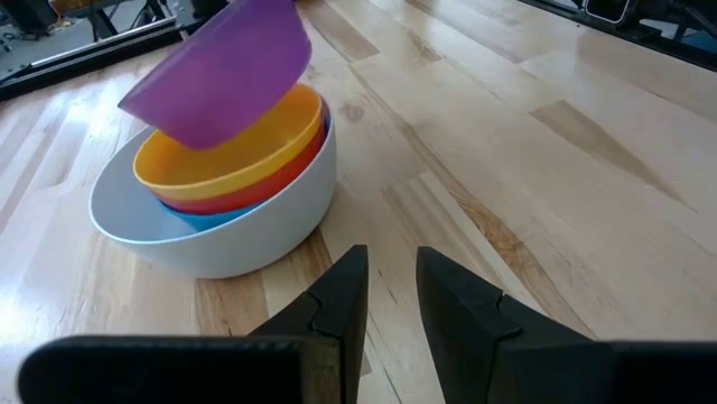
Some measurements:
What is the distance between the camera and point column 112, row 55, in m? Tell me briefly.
Close to 0.61 m.
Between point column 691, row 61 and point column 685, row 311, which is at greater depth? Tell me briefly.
Point column 691, row 61.
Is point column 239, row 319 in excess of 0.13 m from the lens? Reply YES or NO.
YES
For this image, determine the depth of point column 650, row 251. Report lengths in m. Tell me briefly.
About 0.19 m.
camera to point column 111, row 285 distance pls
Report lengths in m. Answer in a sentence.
The depth is 0.25 m.
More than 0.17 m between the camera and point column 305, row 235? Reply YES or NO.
YES
